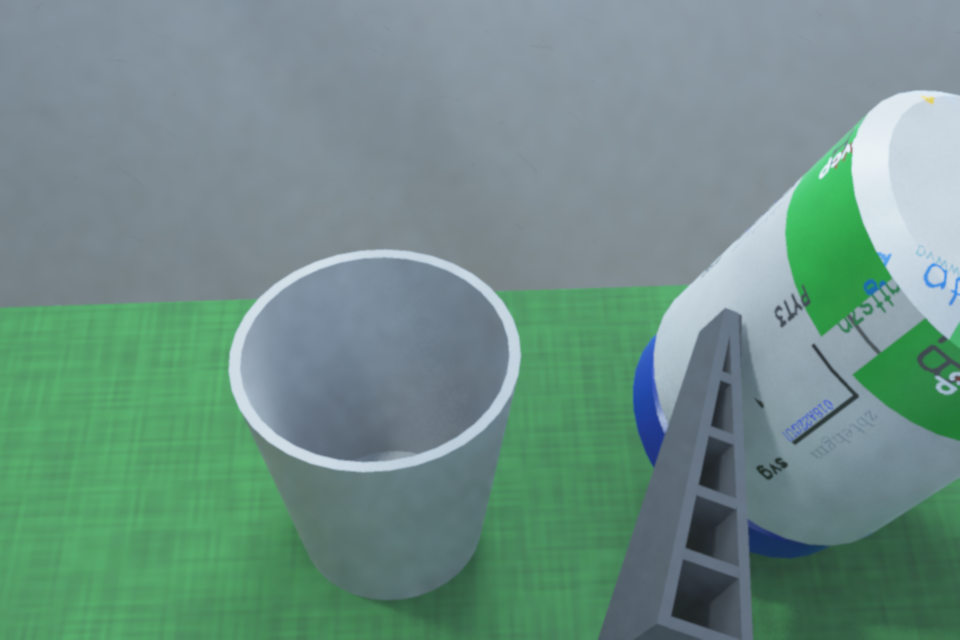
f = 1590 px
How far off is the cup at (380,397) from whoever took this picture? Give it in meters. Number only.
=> 0.496
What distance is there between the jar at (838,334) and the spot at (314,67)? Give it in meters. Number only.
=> 0.470
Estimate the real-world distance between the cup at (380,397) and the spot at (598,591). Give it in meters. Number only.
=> 0.090
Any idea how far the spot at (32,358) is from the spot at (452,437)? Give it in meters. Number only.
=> 0.155
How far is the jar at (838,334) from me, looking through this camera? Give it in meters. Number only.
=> 0.386
